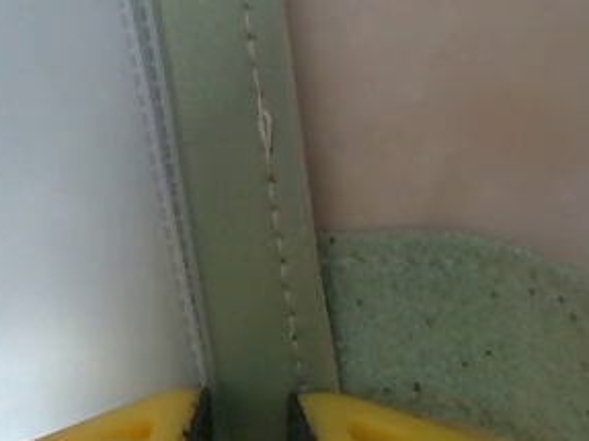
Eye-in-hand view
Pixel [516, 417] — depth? 8.8 cm
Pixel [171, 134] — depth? 8.9 cm
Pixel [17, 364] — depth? 10.2 cm
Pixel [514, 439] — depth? 8.9 cm
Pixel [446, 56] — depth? 8.1 cm
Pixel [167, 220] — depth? 9.1 cm
